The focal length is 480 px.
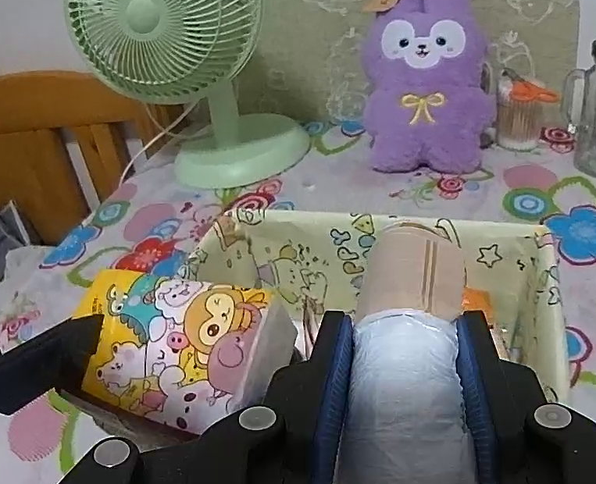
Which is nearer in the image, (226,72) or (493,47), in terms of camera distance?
(226,72)

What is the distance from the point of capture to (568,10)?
17.88 inches

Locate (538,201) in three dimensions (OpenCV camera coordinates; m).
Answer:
(0.227, -0.037, 0.416)

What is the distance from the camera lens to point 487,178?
46.5 centimetres

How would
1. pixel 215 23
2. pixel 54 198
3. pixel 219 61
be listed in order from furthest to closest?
1. pixel 54 198
2. pixel 219 61
3. pixel 215 23

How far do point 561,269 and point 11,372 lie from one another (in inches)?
14.30

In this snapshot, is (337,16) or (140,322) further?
(337,16)

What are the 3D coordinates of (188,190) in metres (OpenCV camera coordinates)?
(-0.128, -0.058, 0.547)

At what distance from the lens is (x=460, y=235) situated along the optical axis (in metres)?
0.252

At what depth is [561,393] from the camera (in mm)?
154

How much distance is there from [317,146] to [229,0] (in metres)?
0.236

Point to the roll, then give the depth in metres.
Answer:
[413, 357], 0.104 metres

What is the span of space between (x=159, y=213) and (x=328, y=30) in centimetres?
30.9

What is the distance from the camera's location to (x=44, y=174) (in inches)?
34.53

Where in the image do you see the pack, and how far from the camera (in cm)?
(186,341), 13.5 cm

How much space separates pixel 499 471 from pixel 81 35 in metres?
0.515

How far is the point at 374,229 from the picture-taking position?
27.0 centimetres

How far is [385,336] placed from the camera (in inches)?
4.38

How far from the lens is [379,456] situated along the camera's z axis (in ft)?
0.292
